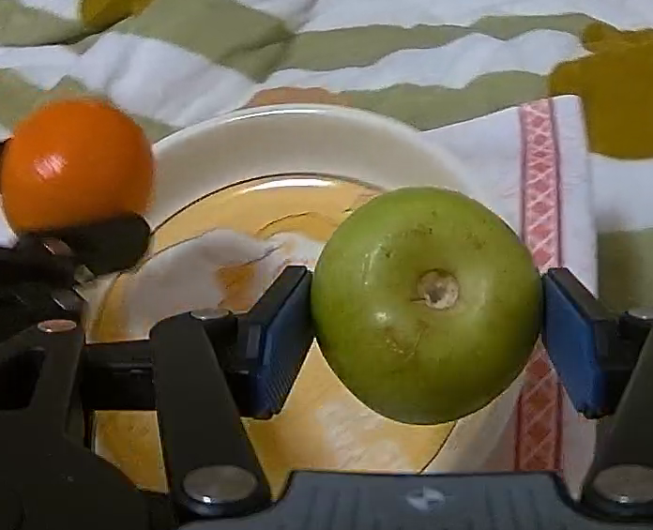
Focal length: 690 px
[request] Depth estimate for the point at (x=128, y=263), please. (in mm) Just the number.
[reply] 202
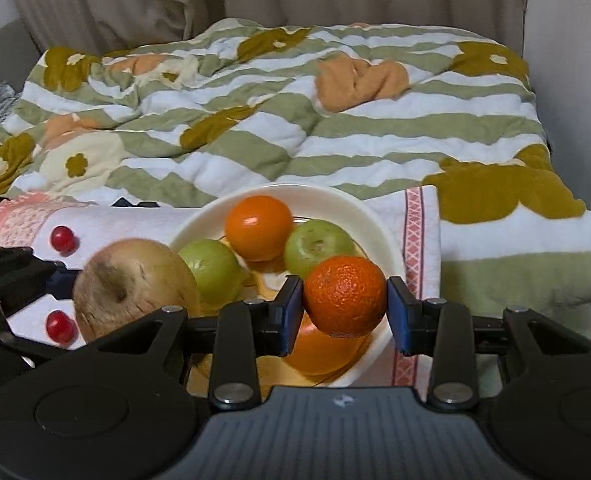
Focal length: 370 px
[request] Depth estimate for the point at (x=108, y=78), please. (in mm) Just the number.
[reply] 993
